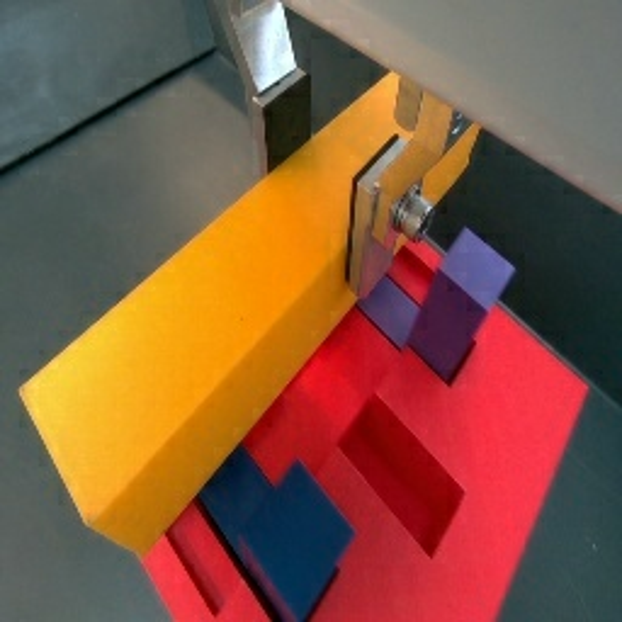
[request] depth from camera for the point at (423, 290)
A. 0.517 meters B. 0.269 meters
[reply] B. 0.269 meters
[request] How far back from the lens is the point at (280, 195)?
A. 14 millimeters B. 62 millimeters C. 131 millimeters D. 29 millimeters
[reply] C. 131 millimeters
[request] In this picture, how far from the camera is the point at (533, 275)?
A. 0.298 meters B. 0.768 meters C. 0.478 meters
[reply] A. 0.298 meters
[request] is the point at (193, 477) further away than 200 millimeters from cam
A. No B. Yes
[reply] A. No
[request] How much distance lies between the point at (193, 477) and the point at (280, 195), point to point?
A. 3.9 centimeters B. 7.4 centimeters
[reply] B. 7.4 centimeters
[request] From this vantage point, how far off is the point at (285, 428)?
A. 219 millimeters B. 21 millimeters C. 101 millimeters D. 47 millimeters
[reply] A. 219 millimeters
